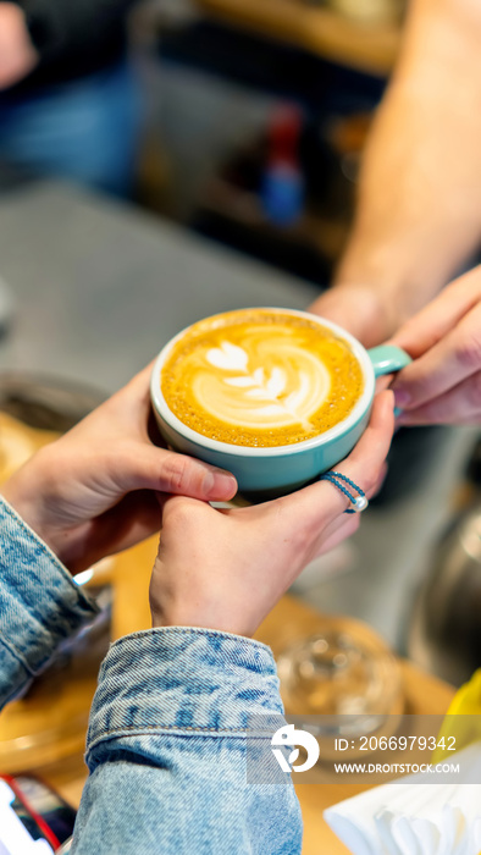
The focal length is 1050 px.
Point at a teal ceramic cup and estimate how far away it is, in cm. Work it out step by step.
Position in the image: (289, 457)
Opposite edges: (175, 450), (409, 362)
Size in pixels = sqrt((409 - 175)**2 + (450 - 362)**2) = 250 px
Actual size ~ 11.3 cm
Distance from the camera = focal length * actual size / size in pixels = 1050 * 11.3 / 250 = 47.5 cm
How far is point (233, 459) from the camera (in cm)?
46.6
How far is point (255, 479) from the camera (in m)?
0.475
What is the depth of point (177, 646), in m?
0.423
